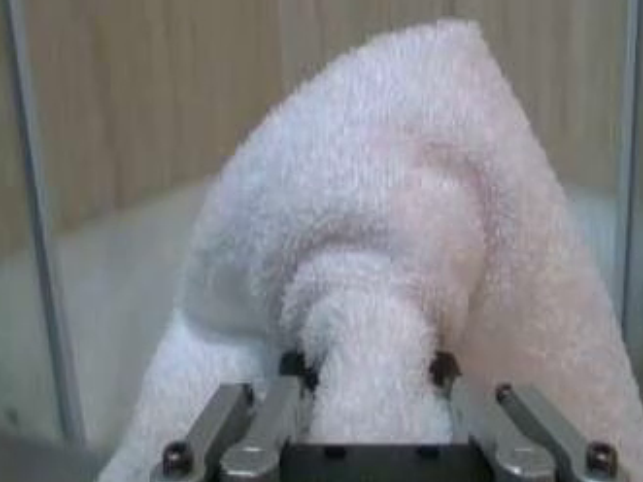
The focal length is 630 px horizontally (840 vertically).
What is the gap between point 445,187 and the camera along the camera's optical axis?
187 millimetres

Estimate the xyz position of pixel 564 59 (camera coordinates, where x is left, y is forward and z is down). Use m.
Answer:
(-0.360, 0.913, -0.202)

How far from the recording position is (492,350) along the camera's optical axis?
0.191m

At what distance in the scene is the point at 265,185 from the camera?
7.59 inches

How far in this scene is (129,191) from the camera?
37.89 inches

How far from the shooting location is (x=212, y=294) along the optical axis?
19.8cm

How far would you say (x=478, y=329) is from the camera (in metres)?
0.192

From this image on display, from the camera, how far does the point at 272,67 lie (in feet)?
3.870

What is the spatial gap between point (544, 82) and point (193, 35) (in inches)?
22.25

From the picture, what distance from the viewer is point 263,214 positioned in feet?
0.633

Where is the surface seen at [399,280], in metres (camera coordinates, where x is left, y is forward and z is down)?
(-0.022, 0.177, 0.008)

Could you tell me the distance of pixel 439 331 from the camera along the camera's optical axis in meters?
0.183

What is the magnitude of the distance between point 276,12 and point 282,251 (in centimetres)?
102.3

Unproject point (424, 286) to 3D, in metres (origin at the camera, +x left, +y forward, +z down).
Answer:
(-0.029, 0.178, 0.009)
